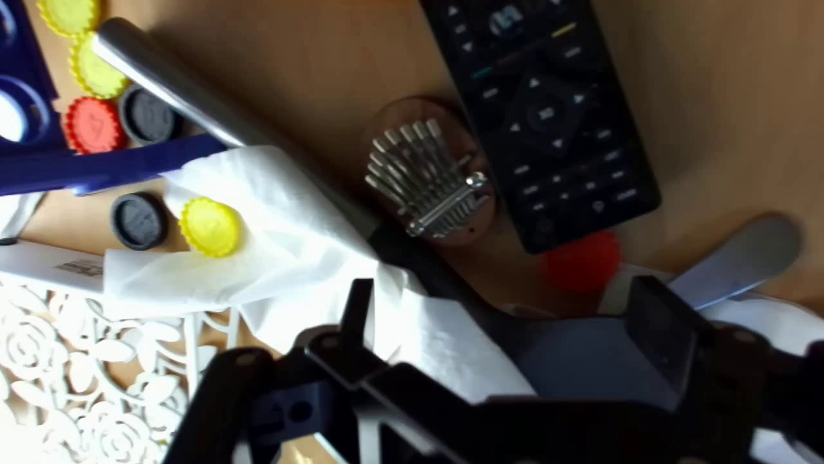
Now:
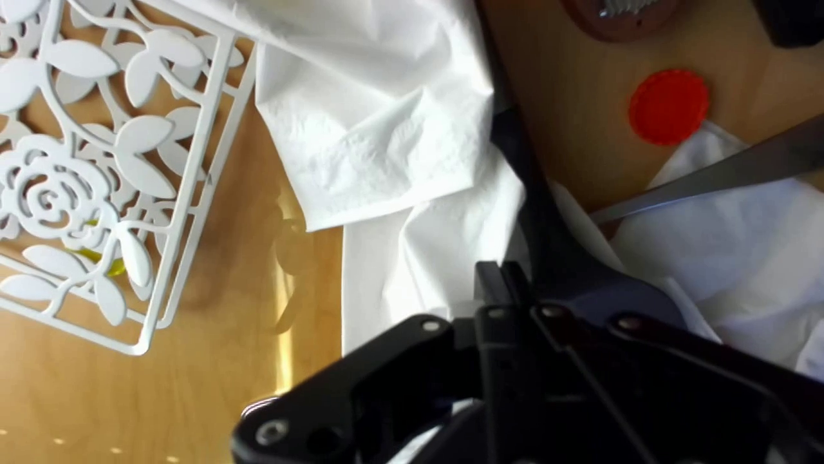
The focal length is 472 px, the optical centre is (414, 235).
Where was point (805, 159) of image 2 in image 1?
[743, 279]
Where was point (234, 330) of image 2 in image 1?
out of view
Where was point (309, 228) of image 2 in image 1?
hidden
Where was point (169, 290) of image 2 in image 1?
out of view
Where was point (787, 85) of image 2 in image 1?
[691, 214]
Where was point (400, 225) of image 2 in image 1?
hidden
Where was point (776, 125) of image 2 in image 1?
[698, 252]
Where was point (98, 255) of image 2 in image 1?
out of view
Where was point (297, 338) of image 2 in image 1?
out of view
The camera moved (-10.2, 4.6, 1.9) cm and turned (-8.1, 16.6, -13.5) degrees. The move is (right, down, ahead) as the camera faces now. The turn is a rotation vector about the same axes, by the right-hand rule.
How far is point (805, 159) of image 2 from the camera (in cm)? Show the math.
Match in image 1: (743, 279)
Lens distortion: small
Corrected for the turn = (743, 279) rotated by (8.1, -16.6, 13.5) degrees = (560, 261)
Shift in x = 560 - 805 = -245 px
Pixels from centre = 560 - 414 = 146 px
Depth = (focal length × move right - pixels from centre × move ahead) / shift = (472 × (-10.2) - 146 × 1.9) / (-245) = (-4814.4 - 277.4) / (-245) = -5091.8 / (-245) = 20.8 cm
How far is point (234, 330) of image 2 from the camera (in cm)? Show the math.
Match in image 1: out of view, so can't triangulate
Depth by eye ≈ 25.6 cm
